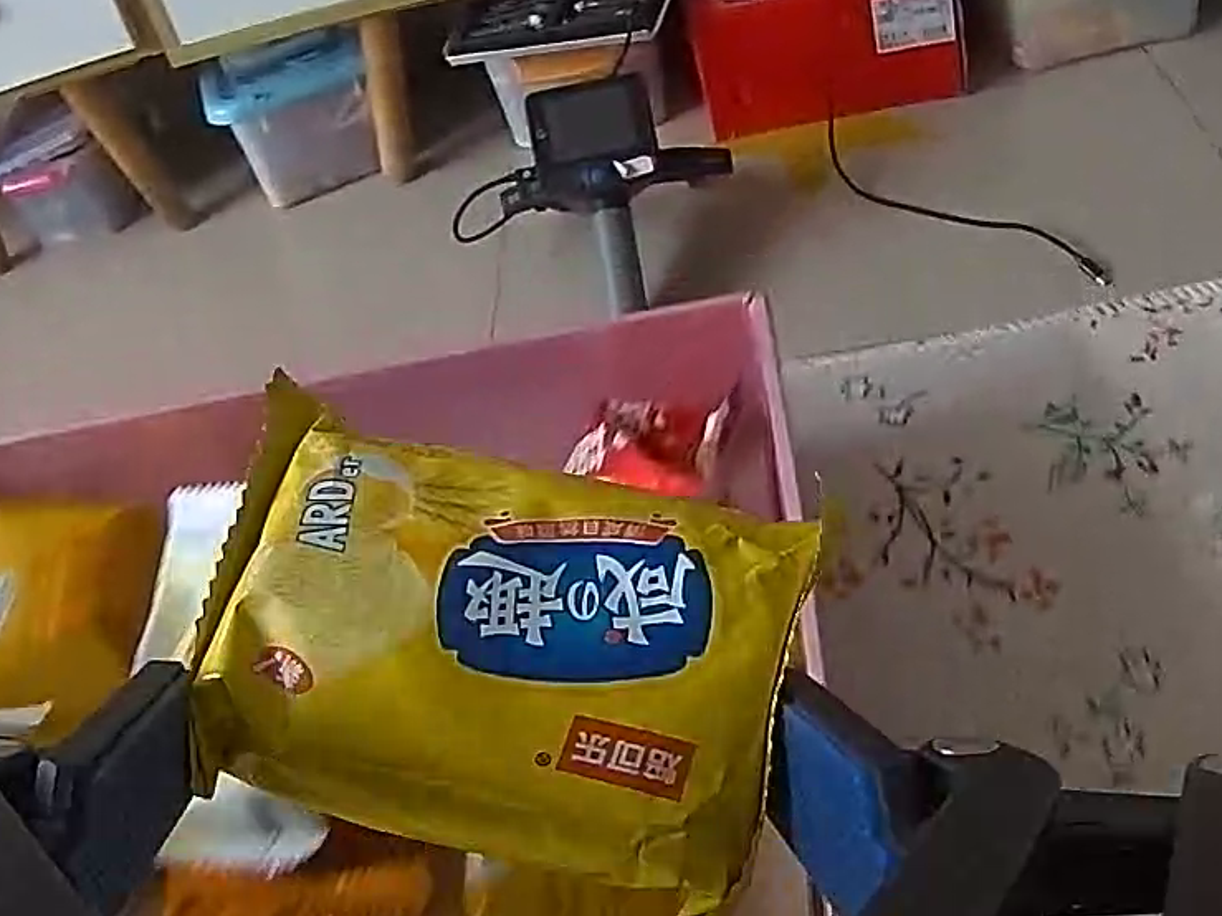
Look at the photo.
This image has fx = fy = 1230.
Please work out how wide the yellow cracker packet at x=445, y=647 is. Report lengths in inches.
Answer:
Around 1.7 inches across.
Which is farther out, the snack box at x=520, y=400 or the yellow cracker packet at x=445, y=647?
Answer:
The snack box, it's more distant.
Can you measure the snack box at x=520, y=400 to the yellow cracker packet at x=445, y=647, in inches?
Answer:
Approximately 6.8 inches.
